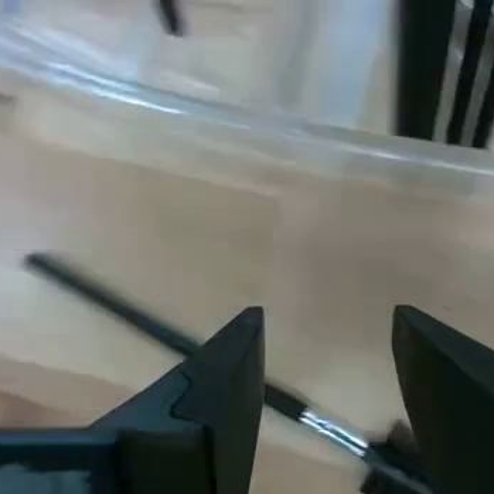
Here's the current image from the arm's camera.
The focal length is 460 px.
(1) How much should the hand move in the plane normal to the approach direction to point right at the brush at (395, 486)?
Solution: Go 20 mm to the right and 57 mm down.
